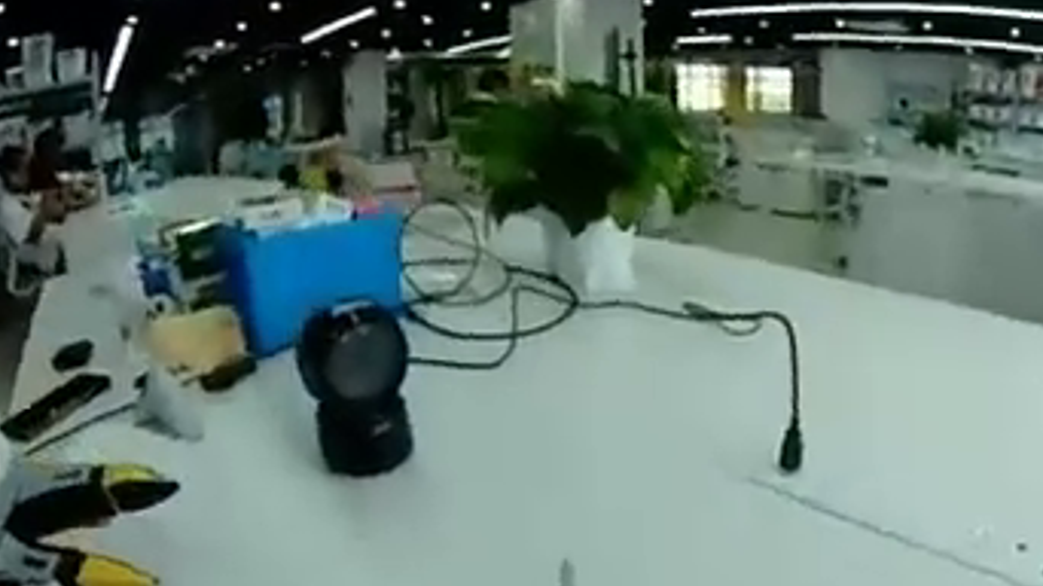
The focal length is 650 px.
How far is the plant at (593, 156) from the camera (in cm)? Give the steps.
True size ≈ 30.4 cm
Edges: (479, 180), (691, 137)
Apparent size = sqrt((691 - 479)^2 + (180 - 137)^2) = 216 px
Depth = focal length * true size / apparent size = 650 * 30.4 / 216 = 91.5 cm
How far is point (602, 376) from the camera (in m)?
0.68
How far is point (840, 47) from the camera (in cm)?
488.9
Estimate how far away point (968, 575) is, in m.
0.36
